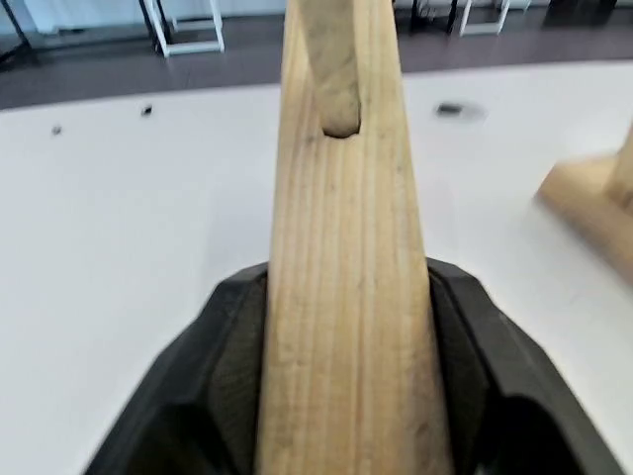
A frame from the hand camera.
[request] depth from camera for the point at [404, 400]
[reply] 6.6 cm
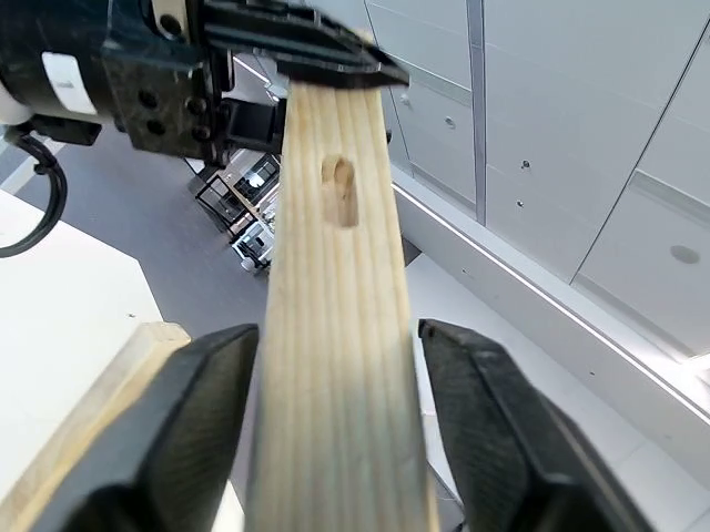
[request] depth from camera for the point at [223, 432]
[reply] 7.8 cm
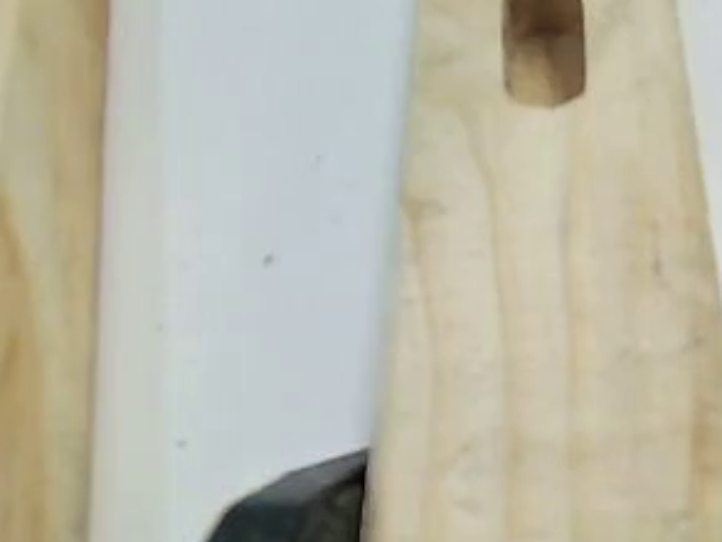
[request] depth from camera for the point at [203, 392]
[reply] 11.8 cm
